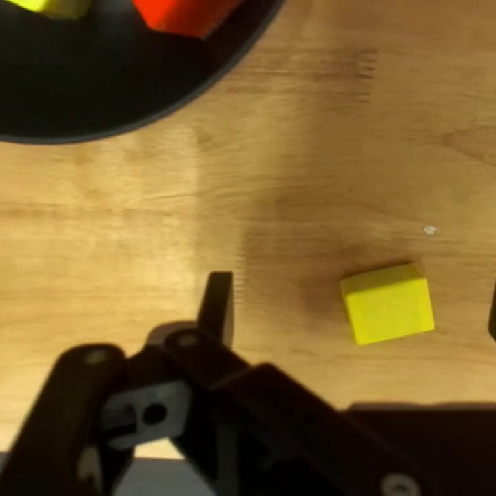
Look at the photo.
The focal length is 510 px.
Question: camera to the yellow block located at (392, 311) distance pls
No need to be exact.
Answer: Approx. 23 cm

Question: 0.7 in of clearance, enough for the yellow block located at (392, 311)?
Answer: No

